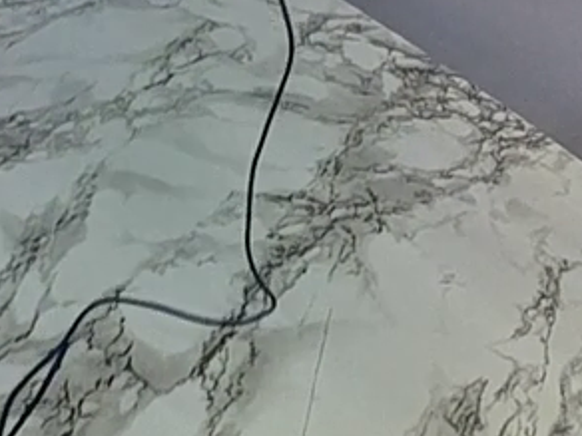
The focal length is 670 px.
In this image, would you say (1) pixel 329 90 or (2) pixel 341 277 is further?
(1) pixel 329 90

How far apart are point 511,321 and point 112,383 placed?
0.221 m

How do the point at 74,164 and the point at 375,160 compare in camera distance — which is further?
the point at 375,160

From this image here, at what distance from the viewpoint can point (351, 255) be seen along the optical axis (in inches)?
14.17

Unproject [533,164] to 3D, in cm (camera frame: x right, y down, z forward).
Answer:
(19.1, -4.0, 50.7)

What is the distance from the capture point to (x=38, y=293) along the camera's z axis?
274mm

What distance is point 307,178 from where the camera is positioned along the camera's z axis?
0.398m

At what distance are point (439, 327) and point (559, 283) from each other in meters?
0.111

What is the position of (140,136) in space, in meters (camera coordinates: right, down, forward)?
(-0.085, -0.046, 0.373)

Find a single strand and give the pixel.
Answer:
(284,82)

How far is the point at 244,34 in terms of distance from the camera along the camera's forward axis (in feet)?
1.657

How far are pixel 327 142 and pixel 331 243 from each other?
95 mm

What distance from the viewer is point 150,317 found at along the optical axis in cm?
28.6

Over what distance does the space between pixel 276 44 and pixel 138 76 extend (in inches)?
5.28

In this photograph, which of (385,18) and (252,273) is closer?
(252,273)

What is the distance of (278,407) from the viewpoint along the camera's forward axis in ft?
0.903

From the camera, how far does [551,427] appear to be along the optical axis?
31.4 centimetres

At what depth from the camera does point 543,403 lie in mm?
324
